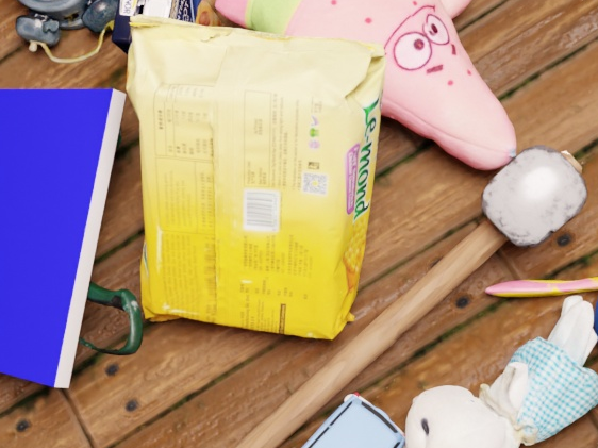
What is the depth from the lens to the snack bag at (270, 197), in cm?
64.1
